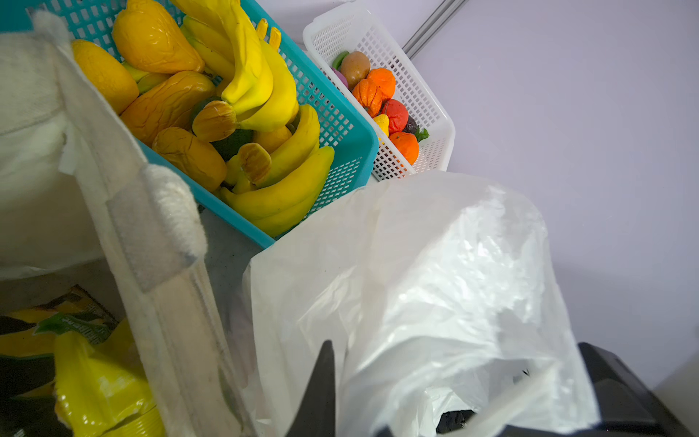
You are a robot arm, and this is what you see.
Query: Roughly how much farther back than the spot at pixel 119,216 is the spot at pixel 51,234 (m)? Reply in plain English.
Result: From the camera, the spot at pixel 51,234 is more distant than the spot at pixel 119,216 by 0.054 meters.
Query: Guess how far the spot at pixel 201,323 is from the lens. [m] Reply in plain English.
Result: From the viewpoint of this photo, the spot at pixel 201,323 is 0.089 meters away.
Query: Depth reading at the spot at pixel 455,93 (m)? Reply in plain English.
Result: From where the picture was taken, the spot at pixel 455,93 is about 0.661 meters away.
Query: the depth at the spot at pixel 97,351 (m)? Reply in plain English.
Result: In this image, the depth of the spot at pixel 97,351 is roughly 0.135 meters.
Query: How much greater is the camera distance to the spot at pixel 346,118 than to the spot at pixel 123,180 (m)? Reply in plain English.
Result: From the viewpoint, the spot at pixel 346,118 is farther than the spot at pixel 123,180 by approximately 0.308 meters.
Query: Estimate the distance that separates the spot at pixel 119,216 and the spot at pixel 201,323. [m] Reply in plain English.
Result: The distance from the spot at pixel 119,216 to the spot at pixel 201,323 is 0.052 meters.
